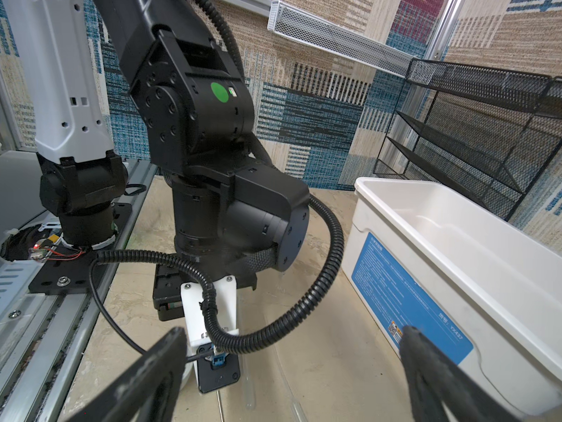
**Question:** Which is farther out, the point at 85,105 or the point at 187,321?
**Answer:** The point at 85,105.

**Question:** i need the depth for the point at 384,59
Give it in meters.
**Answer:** 0.605 m.

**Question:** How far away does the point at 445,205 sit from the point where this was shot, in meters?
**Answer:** 0.457 m.

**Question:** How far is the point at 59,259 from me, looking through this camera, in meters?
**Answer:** 0.354 m.

